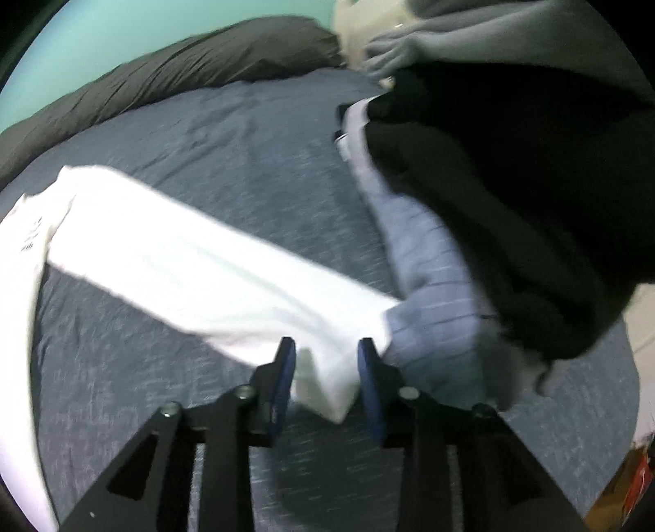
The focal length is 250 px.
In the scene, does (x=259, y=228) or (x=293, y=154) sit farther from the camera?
(x=293, y=154)

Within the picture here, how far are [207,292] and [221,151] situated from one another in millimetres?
247

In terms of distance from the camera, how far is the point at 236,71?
57.7cm

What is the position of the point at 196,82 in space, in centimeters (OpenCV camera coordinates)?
(-41.9, -63.8, 55.3)

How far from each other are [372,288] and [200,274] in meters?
0.14

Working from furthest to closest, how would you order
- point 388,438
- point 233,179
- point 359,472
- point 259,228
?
point 233,179 > point 259,228 > point 359,472 > point 388,438

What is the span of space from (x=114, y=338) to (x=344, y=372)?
17.9cm

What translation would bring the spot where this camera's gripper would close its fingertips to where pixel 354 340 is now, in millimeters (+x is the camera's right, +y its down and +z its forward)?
(18, 3, 31)

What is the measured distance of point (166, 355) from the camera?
5.66 inches

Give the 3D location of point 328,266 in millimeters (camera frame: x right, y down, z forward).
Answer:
(3, -10, 204)

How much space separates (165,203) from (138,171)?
0.14 metres

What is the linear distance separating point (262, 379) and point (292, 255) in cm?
12.9

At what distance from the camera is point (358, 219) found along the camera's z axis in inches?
9.53

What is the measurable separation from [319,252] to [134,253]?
175 mm

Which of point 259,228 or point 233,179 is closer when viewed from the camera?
point 259,228

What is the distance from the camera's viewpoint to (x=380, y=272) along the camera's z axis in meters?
0.20

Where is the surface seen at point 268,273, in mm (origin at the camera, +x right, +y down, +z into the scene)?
(-44, -4, 190)

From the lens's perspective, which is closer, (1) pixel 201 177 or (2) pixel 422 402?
(2) pixel 422 402

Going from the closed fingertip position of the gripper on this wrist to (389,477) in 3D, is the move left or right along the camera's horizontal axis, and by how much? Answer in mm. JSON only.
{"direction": "right", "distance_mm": 35}

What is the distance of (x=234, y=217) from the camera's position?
0.23 m

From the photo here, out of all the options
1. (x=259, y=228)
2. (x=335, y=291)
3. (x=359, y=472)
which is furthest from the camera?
(x=259, y=228)

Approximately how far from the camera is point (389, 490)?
0.340 feet

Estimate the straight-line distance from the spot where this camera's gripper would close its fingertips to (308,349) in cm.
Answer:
3.0

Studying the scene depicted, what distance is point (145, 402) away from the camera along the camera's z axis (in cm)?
12.1

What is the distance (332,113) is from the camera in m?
0.42

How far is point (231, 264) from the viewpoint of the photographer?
19.1 centimetres

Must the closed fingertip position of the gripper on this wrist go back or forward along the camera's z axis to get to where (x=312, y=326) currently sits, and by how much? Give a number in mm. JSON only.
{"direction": "forward", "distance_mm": 36}
